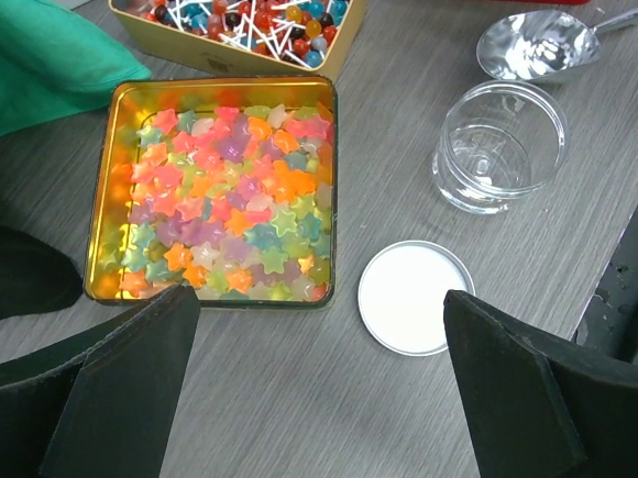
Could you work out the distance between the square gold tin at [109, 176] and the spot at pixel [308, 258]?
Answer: 6.4in
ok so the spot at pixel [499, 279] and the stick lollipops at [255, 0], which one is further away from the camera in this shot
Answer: the stick lollipops at [255, 0]
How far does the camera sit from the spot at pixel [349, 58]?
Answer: 14.9in
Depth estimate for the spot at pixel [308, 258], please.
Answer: 12.9in
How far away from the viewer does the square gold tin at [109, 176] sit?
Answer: 12.8in
